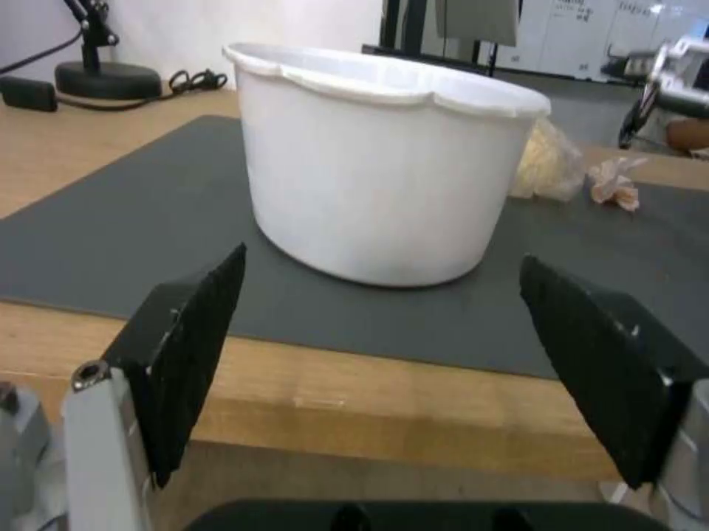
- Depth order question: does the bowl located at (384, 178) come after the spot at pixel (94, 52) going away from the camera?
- no
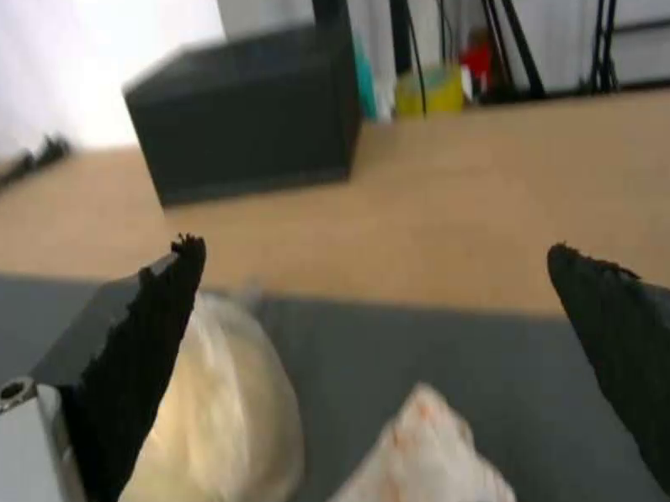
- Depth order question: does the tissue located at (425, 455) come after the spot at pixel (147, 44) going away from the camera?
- no
